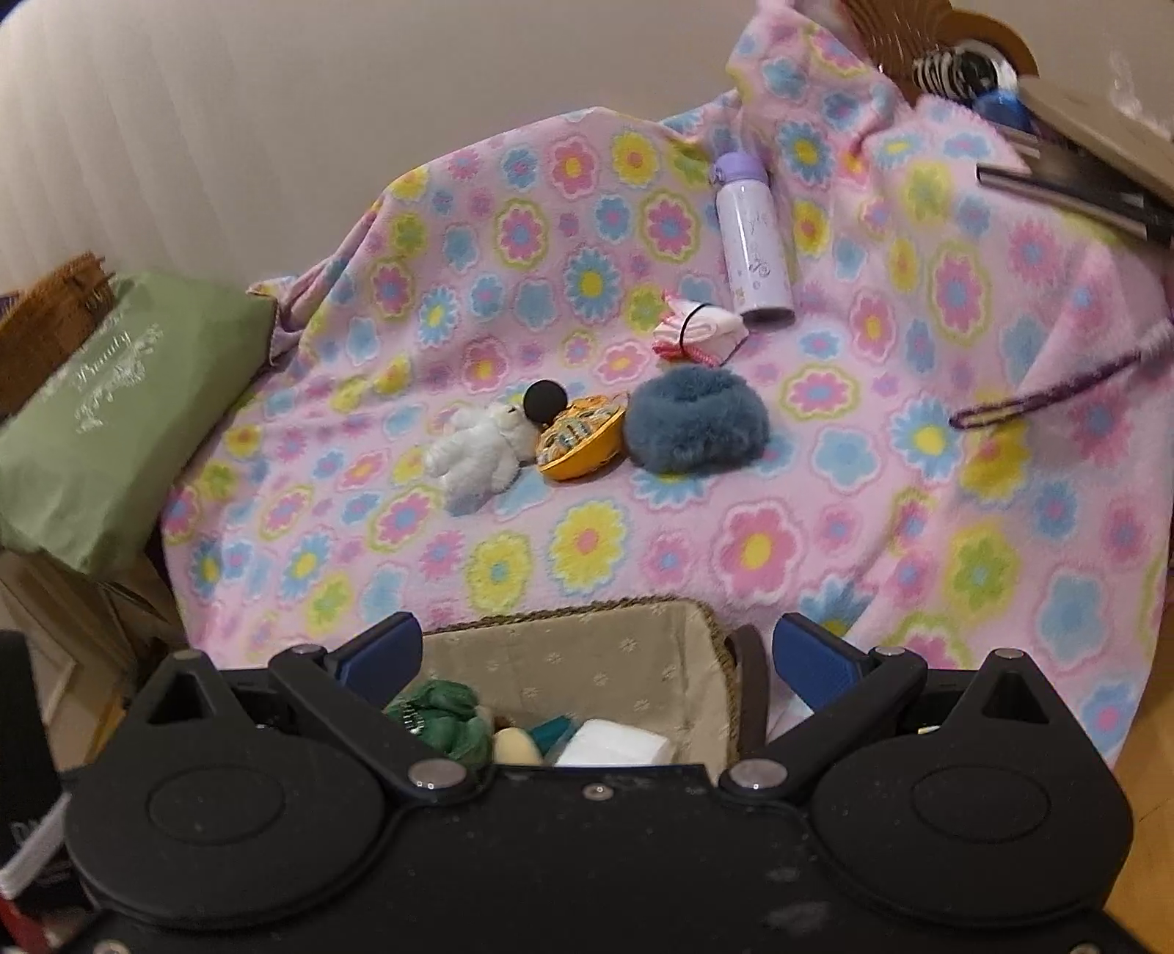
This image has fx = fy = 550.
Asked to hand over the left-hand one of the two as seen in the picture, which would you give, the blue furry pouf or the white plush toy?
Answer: The white plush toy
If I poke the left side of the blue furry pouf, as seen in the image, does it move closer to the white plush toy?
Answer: No
